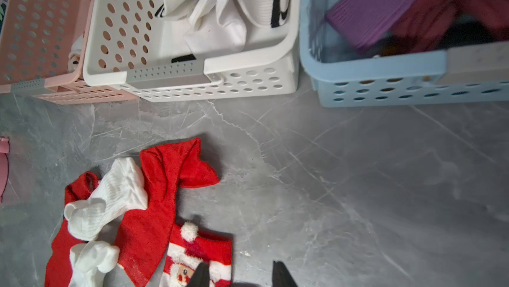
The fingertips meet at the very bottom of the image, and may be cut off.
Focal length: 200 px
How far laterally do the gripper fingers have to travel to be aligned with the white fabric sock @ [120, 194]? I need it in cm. Just about 14.0 cm to the left.
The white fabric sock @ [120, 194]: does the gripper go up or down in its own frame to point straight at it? It's down.
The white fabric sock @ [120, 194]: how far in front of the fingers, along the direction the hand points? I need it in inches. 5.3 in forward.
